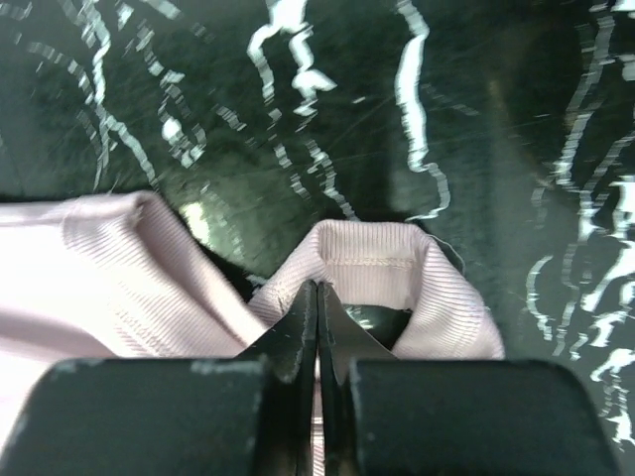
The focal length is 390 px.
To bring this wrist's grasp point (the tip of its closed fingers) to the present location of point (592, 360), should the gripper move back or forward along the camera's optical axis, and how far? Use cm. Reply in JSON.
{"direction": "forward", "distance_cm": 2.7}

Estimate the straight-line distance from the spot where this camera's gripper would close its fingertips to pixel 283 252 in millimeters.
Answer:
25

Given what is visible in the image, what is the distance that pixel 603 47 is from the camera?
0.14 meters

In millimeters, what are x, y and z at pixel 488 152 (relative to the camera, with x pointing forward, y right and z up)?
(151, 65, 35)

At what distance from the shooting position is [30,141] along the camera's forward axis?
151mm

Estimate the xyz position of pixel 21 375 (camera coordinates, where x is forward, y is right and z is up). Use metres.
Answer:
(0.176, -0.137, -0.061)

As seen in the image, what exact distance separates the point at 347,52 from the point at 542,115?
0.08 metres

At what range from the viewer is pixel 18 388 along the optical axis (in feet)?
0.58

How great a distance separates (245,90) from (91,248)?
0.266ft

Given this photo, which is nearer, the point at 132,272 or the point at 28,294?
the point at 132,272

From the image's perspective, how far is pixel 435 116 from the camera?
0.15 metres

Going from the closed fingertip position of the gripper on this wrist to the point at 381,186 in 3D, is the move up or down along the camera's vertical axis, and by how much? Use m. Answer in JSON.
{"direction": "up", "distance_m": 0.041}

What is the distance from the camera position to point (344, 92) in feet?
0.48

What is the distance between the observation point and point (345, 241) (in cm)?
15.6

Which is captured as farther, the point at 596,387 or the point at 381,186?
the point at 596,387

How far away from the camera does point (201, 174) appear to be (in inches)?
6.08

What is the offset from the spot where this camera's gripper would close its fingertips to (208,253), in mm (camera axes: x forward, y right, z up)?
(14, -46, 15)

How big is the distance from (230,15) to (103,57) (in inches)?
1.97

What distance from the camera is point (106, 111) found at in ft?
0.49

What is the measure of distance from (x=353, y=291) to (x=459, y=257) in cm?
4.7

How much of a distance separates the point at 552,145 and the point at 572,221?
3.3 cm

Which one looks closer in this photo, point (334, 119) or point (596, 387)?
point (334, 119)

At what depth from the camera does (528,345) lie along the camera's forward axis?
0.17m

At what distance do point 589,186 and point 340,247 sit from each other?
10.3cm

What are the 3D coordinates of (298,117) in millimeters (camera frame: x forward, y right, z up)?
(148, -9, 48)
